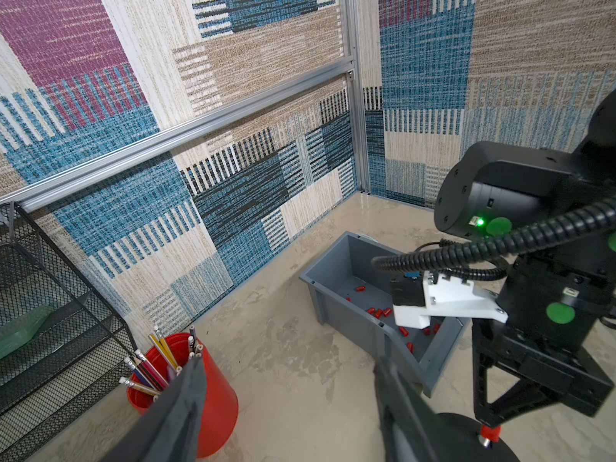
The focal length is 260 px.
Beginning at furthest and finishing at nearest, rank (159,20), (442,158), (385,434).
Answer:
1. (442,158)
2. (159,20)
3. (385,434)

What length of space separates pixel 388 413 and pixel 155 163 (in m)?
0.540

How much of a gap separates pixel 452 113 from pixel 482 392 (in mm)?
598

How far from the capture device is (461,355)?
44.6 cm

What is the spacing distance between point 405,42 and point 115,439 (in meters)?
0.981

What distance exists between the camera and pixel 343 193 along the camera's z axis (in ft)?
2.998

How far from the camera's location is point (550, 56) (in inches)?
19.16

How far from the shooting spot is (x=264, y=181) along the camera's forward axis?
2.205 ft

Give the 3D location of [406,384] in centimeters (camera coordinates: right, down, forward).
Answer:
(2.9, 4.3, 8.0)

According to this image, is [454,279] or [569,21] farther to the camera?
[569,21]

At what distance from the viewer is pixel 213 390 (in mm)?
365

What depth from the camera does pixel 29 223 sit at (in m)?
0.351

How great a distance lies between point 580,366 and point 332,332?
1.219 ft

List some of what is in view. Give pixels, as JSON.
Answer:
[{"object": "grey bin", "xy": [318, 280]}]

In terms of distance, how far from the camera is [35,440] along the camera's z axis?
44.8cm

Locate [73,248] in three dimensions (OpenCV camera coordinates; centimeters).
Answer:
(-40.9, 2.8, 42.8)

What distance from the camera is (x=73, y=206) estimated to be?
41.0cm

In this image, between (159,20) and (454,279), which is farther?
(159,20)
